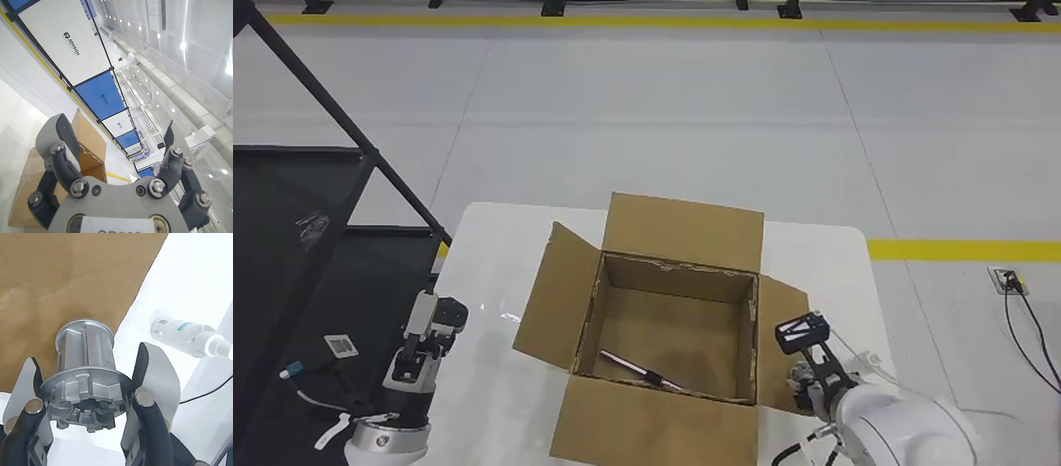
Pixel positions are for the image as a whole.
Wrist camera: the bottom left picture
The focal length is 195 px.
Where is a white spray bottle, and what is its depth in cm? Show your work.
Location: (187, 336)
Endpoints: (192, 356), (198, 324)
Size in the image = sqrt((198 - 192)^2 + (356 - 324)^2) = 33 px
True size ≈ 3.9 cm
Depth = focal length * true size / size in the image = 195 * 3.9 / 33 = 23.0 cm
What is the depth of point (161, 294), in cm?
30.2
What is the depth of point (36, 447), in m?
0.076
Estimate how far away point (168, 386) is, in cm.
9.2
